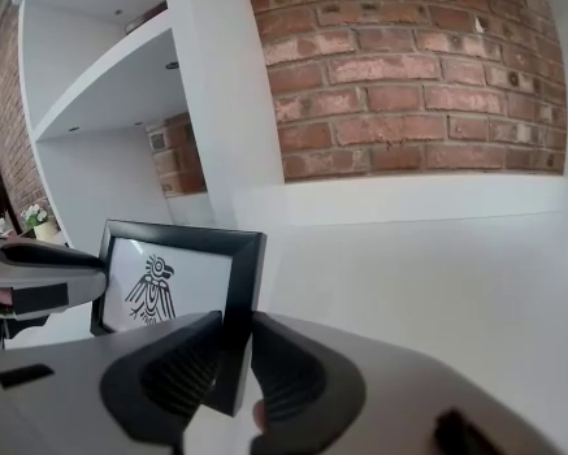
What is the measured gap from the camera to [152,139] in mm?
406

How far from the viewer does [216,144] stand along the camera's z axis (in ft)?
0.322

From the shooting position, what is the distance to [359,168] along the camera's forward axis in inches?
15.74

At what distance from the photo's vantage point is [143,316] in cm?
11.9

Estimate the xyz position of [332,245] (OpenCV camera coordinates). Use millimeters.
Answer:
(73, 27, 303)

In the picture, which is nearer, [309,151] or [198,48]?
[198,48]

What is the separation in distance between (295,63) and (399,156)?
27.7cm

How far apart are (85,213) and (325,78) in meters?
0.485

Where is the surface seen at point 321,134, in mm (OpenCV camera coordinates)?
(81, -184, 377)

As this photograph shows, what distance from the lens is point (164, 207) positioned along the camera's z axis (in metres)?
0.380

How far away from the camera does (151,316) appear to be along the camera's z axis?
11.8 centimetres

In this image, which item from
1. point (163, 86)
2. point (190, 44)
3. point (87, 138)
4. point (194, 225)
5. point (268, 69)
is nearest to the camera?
point (190, 44)

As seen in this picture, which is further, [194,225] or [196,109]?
[194,225]

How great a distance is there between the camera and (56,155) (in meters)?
0.143

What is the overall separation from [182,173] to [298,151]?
0.293 meters

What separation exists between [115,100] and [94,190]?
0.165 m

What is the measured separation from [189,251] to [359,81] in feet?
1.367

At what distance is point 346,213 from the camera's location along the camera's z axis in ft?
1.162

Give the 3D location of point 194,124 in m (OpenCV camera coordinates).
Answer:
(-0.049, -0.059, 0.094)

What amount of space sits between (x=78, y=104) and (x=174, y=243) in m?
0.174

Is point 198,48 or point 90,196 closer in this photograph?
point 198,48

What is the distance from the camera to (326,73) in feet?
1.055

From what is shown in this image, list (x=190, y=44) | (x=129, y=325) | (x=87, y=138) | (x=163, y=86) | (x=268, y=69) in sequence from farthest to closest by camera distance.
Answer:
(x=268, y=69) > (x=87, y=138) > (x=163, y=86) > (x=129, y=325) > (x=190, y=44)
